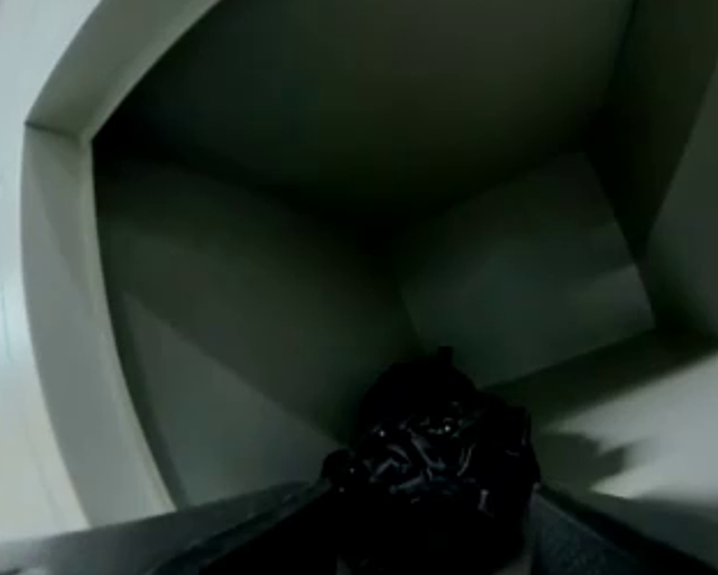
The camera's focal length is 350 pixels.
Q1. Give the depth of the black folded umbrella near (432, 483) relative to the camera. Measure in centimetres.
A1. 9.4 cm

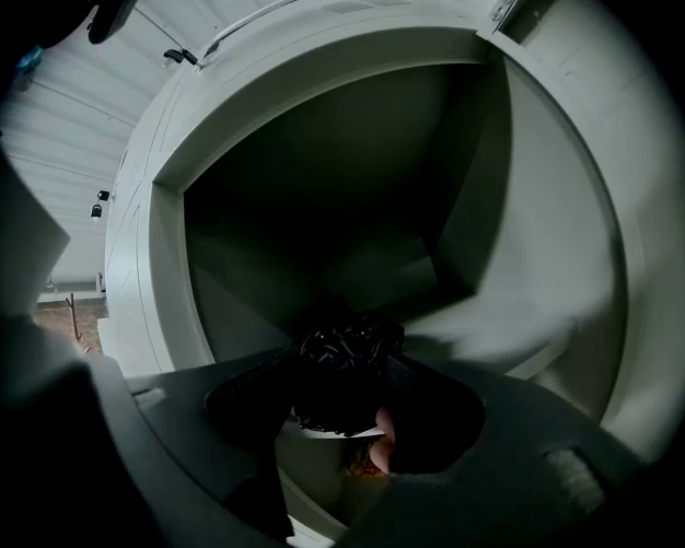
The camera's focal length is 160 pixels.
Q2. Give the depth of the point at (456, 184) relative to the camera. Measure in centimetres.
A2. 17.9 cm

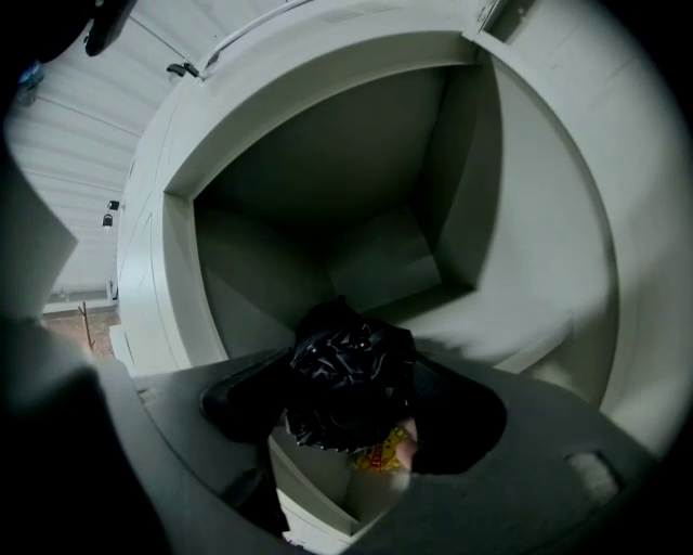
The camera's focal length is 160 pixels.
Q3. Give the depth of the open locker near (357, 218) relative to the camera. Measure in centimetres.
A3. 39.2 cm

